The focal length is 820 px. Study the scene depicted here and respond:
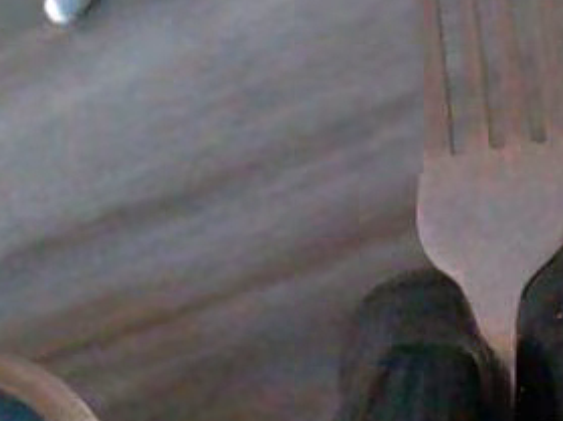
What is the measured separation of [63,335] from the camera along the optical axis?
15.9 centimetres

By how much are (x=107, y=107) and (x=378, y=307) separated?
0.427 ft

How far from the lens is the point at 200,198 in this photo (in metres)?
0.16

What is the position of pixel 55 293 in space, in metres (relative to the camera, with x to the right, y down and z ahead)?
(-0.044, 0.017, 0.170)

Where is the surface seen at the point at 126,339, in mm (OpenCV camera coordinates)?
(-27, 23, 149)

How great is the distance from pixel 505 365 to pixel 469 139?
0.04 m

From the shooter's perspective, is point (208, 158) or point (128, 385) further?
point (208, 158)

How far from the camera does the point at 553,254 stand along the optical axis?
0.10m

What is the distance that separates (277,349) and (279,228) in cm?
2.6

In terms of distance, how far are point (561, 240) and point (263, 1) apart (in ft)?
0.39

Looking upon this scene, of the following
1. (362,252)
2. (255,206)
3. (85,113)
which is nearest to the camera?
(362,252)

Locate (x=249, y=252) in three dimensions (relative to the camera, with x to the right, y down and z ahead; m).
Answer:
(-0.005, 0.007, 0.144)

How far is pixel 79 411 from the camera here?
122 mm

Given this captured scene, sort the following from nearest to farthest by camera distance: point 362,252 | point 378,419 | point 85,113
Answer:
point 378,419 → point 362,252 → point 85,113

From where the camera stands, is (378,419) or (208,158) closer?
(378,419)

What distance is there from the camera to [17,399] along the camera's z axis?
0.425 ft

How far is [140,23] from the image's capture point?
230 millimetres

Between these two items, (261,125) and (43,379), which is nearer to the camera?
(43,379)

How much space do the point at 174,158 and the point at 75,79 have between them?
6.3 cm

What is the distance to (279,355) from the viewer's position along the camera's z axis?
0.12 m

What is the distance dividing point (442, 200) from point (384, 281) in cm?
1.5

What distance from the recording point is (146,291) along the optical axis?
15.5cm

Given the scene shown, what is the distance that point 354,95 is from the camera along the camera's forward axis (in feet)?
0.51
